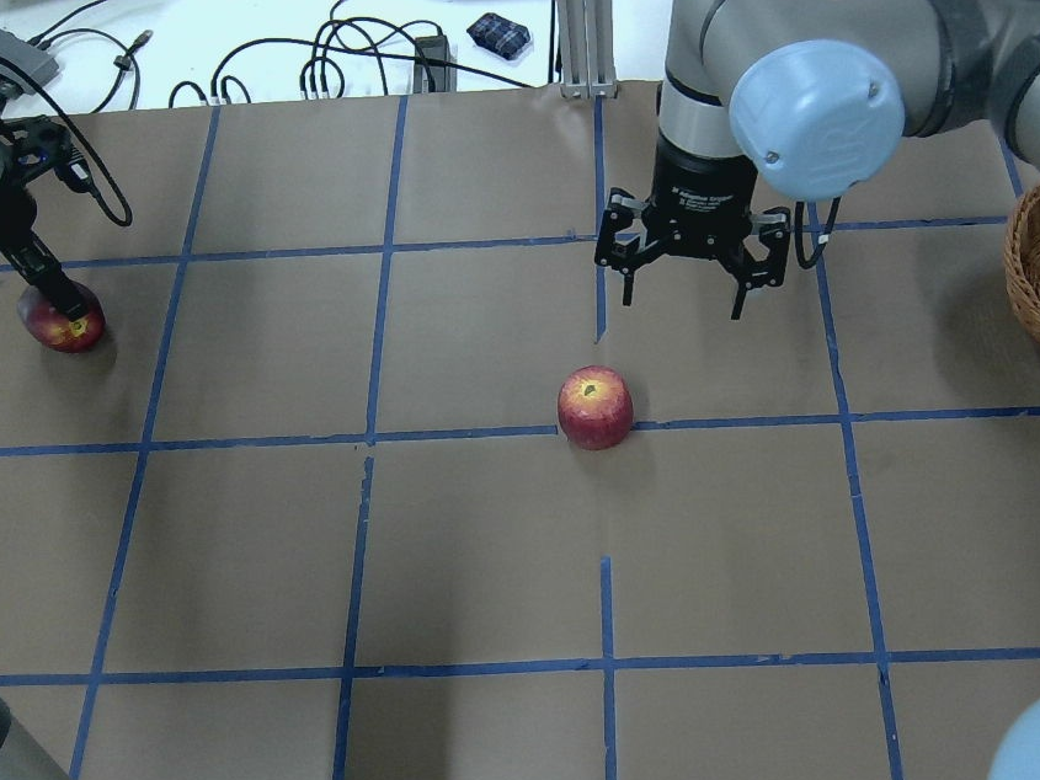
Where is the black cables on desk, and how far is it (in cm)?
(353, 57), 122.9 cm
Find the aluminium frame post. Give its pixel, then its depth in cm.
(585, 25), 97.3 cm
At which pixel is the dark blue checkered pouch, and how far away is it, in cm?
(502, 37), 121.1 cm
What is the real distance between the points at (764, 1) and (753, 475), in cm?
49.4
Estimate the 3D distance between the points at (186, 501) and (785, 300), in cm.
66.3
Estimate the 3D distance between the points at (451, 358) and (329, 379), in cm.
13.3
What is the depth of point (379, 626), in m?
0.809
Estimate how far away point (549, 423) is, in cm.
89.0
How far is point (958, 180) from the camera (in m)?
0.988
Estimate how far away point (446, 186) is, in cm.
103.1
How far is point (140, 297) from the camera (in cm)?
98.7
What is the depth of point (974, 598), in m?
0.795
